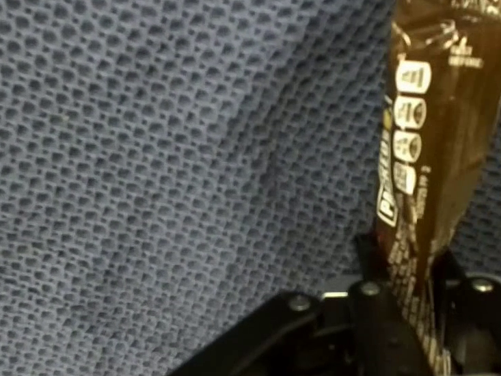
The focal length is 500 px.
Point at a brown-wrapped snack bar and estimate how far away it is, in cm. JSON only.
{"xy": [456, 16], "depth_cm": 10.9}
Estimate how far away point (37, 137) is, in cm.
15.6
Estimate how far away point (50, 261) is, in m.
0.172
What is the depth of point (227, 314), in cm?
18.1
